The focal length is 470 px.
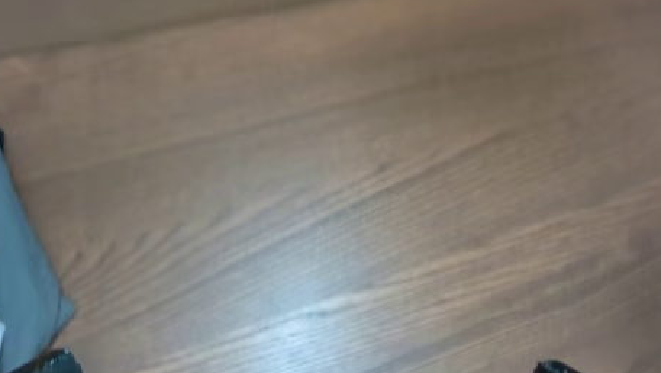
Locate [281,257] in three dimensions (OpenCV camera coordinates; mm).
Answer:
(-48, 70, 461)

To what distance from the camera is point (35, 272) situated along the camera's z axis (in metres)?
0.377

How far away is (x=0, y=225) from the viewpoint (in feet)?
1.250

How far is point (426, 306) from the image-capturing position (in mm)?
463

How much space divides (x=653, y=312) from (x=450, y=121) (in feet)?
0.984

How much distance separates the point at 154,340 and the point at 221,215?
13.4 centimetres

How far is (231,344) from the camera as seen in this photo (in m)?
0.413

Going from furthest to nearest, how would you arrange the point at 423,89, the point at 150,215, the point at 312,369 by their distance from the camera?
the point at 423,89 → the point at 150,215 → the point at 312,369

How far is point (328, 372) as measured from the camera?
41.7 cm

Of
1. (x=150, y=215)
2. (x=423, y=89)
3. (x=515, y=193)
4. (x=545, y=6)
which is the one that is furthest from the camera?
(x=545, y=6)

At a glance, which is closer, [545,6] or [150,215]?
[150,215]

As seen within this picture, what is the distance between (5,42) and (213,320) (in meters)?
0.384

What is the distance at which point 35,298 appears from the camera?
36.6 cm

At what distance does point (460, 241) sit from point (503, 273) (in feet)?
0.179

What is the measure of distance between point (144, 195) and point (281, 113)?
178 mm

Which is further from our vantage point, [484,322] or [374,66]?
[374,66]

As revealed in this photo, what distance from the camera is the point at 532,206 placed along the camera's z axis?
54.2 cm

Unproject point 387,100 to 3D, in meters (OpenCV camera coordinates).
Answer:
(0.068, -0.103, 0.579)

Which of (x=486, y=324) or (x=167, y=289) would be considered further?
(x=486, y=324)

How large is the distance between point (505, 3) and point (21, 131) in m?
0.651

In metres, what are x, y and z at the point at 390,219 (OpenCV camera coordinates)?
(0.063, 0.036, 0.502)

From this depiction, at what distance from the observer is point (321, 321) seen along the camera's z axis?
1.436 ft

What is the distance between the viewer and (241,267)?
449mm
